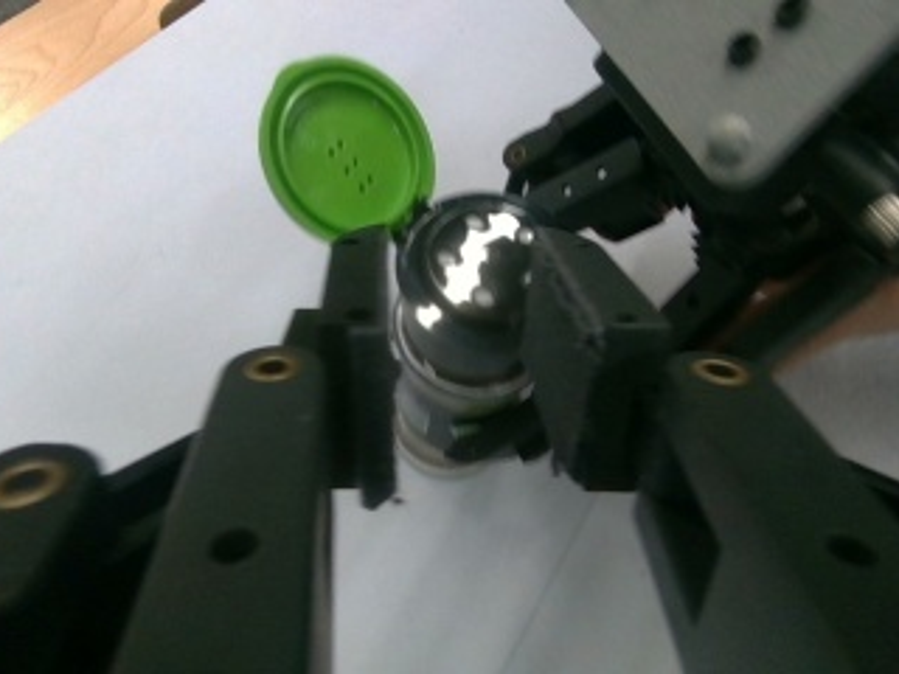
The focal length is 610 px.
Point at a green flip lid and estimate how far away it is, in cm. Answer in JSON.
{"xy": [344, 147], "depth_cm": 13.0}
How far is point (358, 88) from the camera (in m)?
0.13
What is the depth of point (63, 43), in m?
0.34
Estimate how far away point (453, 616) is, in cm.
19.3
